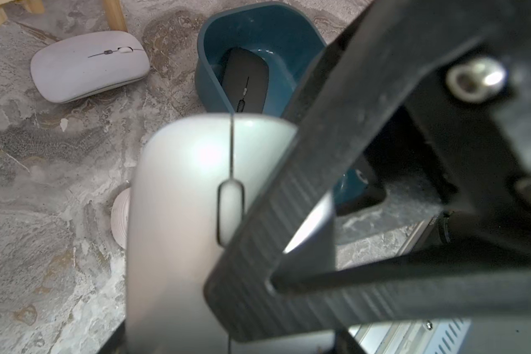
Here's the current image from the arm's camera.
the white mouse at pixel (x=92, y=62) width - 6 centimetres.
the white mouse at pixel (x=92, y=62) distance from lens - 27 centimetres.
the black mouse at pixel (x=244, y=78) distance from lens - 33 centimetres.
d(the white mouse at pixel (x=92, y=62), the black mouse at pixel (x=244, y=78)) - 16 centimetres.
